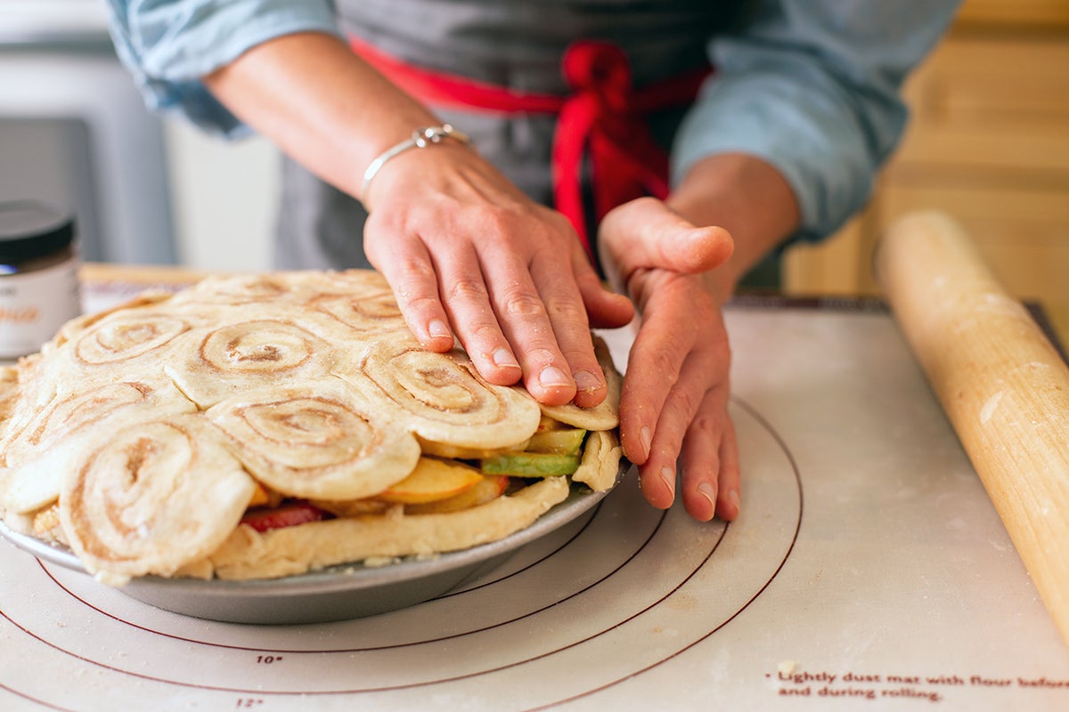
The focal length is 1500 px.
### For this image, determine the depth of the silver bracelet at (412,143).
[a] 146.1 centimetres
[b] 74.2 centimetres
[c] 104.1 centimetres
[b] 74.2 centimetres

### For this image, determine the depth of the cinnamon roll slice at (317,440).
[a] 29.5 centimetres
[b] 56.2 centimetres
[b] 56.2 centimetres

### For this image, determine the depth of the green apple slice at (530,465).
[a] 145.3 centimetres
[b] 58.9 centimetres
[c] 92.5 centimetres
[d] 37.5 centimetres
[b] 58.9 centimetres

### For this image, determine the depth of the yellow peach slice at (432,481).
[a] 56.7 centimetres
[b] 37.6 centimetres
[a] 56.7 centimetres

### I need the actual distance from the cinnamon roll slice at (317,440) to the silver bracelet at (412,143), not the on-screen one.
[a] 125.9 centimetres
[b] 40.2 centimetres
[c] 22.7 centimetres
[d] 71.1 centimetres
[c] 22.7 centimetres

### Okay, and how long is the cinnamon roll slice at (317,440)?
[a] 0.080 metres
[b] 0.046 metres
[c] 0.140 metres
[a] 0.080 metres

